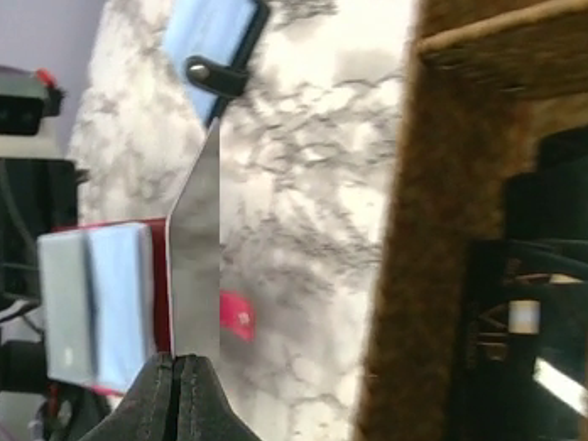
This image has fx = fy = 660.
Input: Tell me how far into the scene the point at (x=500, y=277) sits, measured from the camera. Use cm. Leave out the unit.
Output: 24.3
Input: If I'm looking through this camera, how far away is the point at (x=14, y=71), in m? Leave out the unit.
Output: 0.479
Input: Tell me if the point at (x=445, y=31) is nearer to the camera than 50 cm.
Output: Yes
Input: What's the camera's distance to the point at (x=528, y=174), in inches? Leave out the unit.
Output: 10.0
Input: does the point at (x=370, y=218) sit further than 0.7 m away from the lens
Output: No
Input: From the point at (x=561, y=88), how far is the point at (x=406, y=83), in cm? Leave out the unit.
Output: 5.7
